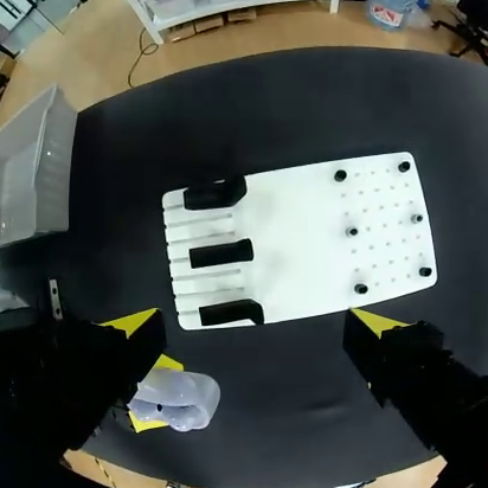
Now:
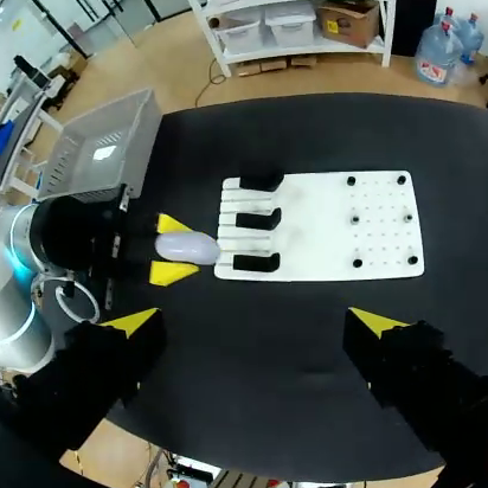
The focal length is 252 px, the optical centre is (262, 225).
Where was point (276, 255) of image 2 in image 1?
[254, 302]
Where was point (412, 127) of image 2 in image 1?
[404, 90]
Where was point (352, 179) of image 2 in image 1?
[341, 172]
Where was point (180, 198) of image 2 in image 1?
[116, 228]
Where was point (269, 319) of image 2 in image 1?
[261, 366]
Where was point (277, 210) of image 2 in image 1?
[245, 240]
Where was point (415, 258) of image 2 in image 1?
[428, 269]
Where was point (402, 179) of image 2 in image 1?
[404, 165]
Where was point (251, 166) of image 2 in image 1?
[200, 171]
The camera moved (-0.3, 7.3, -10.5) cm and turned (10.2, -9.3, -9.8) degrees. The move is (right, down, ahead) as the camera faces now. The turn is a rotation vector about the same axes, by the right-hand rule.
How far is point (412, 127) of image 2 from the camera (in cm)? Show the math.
Same point in image 1: (404, 90)
Lens distortion: too large to triangulate
Depth ≈ 36.0 cm
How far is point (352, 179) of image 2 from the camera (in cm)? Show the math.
Same point in image 1: (341, 172)
Lens distortion: too large to triangulate
Depth ≈ 33.8 cm
